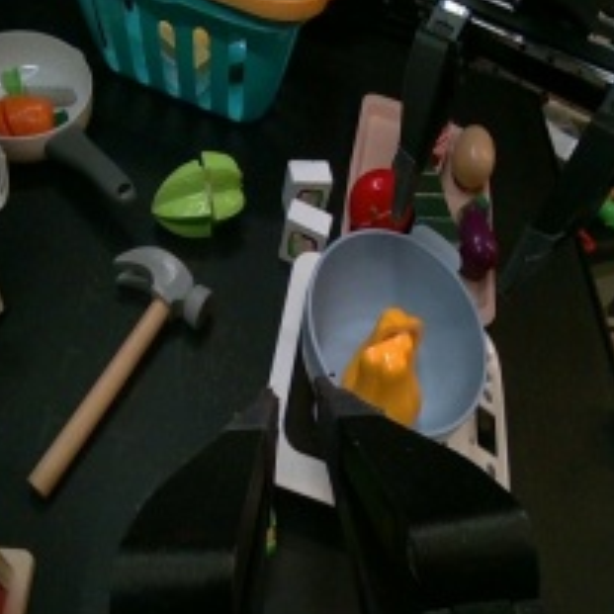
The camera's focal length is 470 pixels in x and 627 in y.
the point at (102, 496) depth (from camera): 29.5 cm
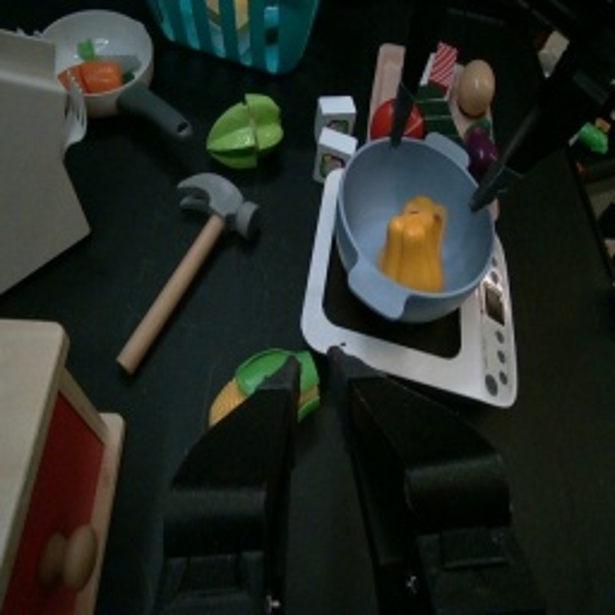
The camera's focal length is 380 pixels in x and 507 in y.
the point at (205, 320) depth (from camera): 32.4 cm
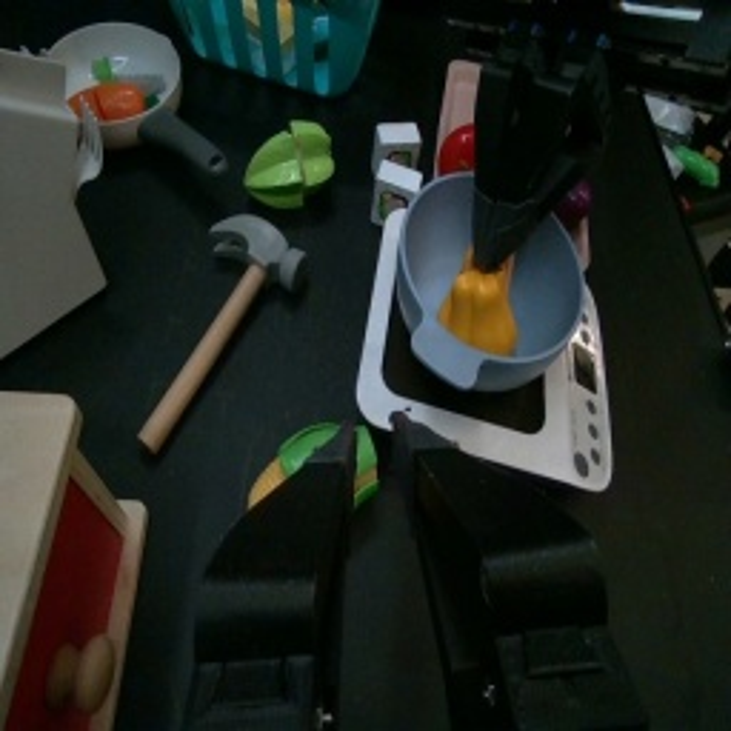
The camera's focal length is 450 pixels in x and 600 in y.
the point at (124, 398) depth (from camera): 31.1 cm
